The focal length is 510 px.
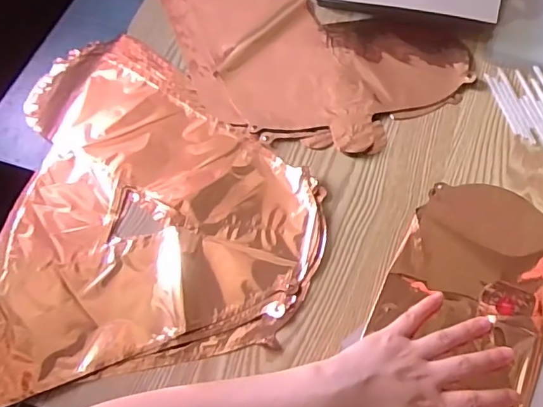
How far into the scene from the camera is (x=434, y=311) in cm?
42.2

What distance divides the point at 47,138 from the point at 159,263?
23.0 centimetres

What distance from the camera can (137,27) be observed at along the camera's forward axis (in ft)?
2.110

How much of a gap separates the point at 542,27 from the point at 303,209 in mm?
338

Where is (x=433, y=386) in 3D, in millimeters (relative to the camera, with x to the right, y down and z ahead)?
(127, 144, 382)

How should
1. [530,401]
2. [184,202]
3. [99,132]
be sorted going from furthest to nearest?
[99,132] → [184,202] → [530,401]

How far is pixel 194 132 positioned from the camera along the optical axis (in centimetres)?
55.5

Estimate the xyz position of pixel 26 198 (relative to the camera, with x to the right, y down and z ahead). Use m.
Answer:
(-0.244, -0.005, 0.550)

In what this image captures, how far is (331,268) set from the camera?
0.463 meters

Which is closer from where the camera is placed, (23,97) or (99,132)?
(99,132)

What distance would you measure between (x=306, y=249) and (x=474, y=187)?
0.563 feet

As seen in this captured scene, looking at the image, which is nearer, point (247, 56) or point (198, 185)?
point (198, 185)

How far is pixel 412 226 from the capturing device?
18.06 inches

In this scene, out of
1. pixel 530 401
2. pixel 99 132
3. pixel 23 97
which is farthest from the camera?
pixel 23 97

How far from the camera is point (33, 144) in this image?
0.614 metres

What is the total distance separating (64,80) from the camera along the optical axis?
0.633 m

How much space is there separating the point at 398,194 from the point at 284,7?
284 millimetres

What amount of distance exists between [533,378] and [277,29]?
1.503ft

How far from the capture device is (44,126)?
610 mm

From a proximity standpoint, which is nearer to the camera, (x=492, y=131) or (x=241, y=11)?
(x=492, y=131)

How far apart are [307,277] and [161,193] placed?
6.97 inches

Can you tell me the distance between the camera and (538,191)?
45.4 cm

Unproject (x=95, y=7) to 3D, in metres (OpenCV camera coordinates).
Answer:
(-0.224, -0.256, 0.701)
